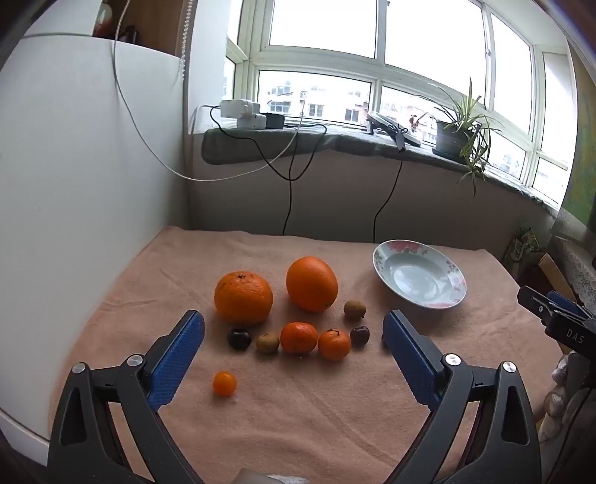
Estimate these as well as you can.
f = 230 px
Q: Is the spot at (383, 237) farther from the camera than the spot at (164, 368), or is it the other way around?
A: spot at (383, 237)
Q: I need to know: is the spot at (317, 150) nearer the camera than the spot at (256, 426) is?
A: Nope.
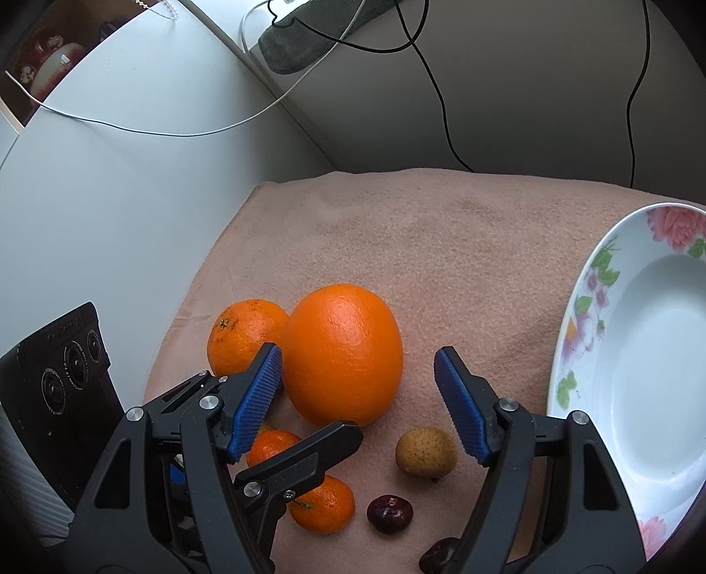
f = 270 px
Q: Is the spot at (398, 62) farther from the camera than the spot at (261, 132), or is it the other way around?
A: spot at (261, 132)
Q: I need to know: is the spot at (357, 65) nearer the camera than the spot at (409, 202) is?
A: Nope.
